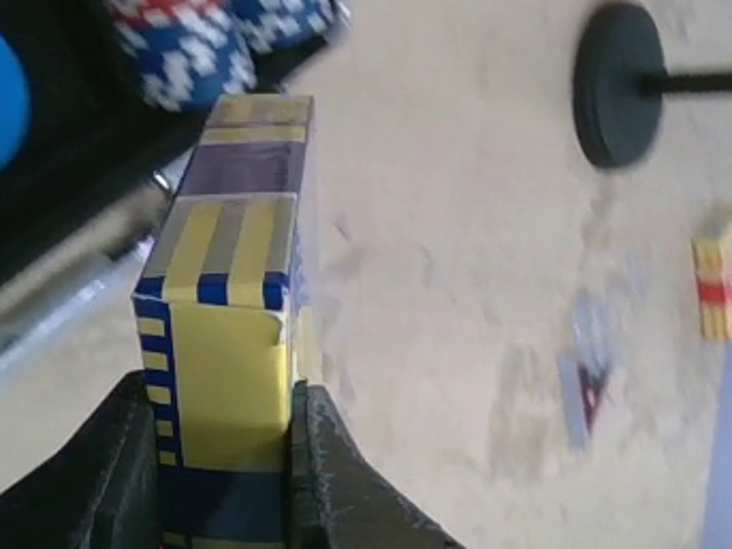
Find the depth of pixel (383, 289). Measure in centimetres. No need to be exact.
Approximately 44 centimetres.

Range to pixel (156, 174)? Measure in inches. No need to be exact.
Depth: 11 inches.

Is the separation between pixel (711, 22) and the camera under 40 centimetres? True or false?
False.

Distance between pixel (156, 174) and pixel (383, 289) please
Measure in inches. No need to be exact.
Looks like 7 inches.

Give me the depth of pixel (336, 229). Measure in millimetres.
About 406 millimetres from the camera.

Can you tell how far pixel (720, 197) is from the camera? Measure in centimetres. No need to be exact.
Somewhere near 79 centimetres.

